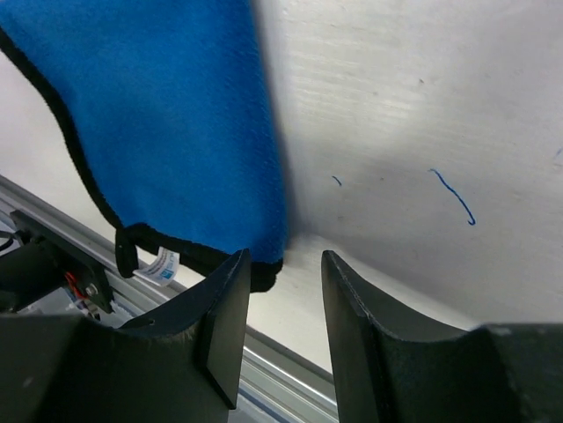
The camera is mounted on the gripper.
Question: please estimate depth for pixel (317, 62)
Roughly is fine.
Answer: The depth is 5 in.

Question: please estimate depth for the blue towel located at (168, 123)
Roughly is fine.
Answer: The depth is 6 in.

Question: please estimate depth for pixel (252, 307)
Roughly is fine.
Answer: The depth is 9 in.

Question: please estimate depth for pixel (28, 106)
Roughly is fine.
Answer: The depth is 11 in.

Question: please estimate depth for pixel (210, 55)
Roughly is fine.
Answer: The depth is 5 in.

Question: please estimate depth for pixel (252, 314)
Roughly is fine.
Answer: The depth is 9 in.

